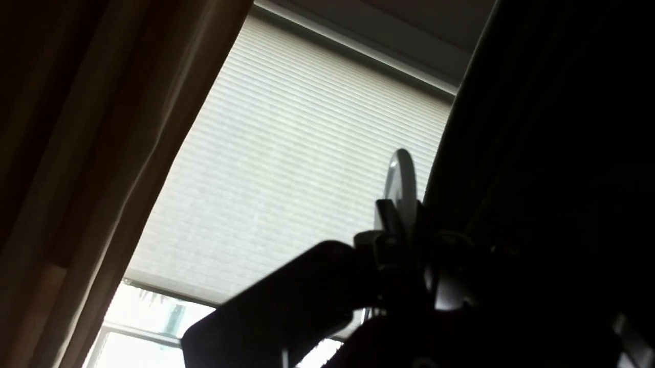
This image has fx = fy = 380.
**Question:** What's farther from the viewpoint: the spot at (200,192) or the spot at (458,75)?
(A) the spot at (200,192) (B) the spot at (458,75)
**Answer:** (B) the spot at (458,75)

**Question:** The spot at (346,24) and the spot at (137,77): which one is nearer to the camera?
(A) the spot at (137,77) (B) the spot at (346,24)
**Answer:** (A) the spot at (137,77)

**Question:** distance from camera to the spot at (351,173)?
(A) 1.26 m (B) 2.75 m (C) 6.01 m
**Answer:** (A) 1.26 m

